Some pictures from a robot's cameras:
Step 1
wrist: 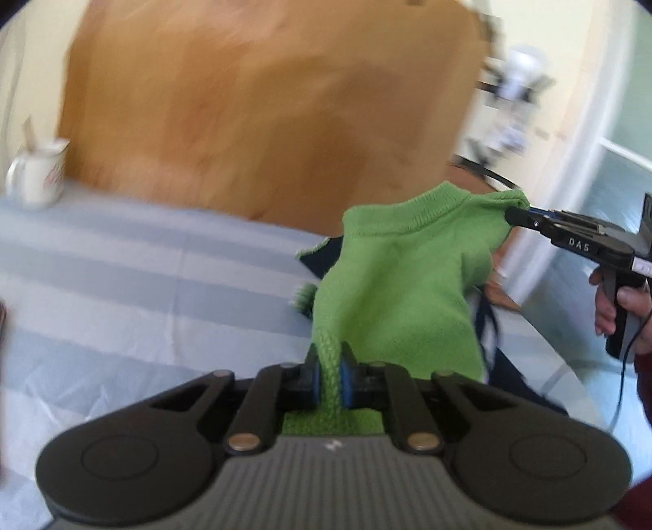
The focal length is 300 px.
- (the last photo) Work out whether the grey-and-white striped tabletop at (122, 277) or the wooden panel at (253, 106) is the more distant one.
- The wooden panel.
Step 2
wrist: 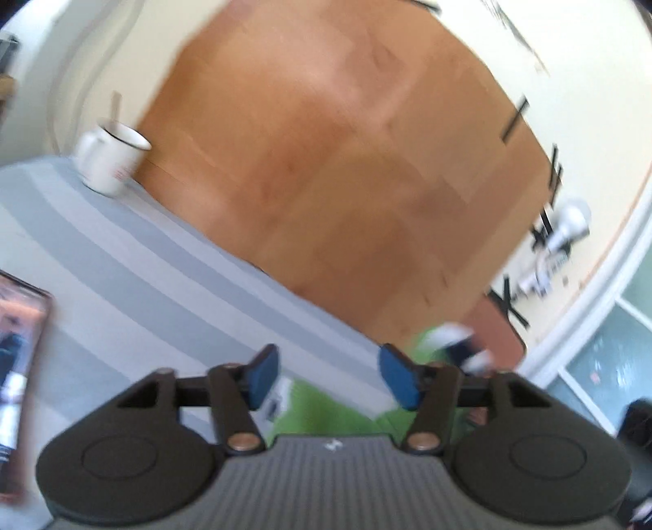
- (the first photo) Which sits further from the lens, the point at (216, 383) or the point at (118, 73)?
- The point at (118, 73).
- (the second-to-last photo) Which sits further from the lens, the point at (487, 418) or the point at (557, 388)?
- The point at (557, 388).
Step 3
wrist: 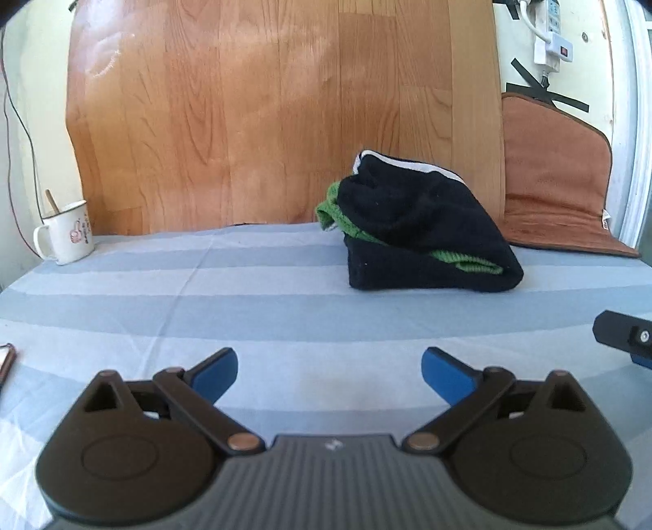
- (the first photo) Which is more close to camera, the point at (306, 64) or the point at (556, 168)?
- The point at (306, 64).
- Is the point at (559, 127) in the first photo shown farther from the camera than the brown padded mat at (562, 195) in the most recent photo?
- Yep.
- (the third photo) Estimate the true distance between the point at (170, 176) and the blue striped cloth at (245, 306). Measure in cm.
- Approximately 31.8 centimeters.
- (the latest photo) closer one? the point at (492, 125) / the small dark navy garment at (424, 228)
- The small dark navy garment at (424, 228).
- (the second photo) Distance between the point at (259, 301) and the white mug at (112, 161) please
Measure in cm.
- Approximately 29.4 centimeters.
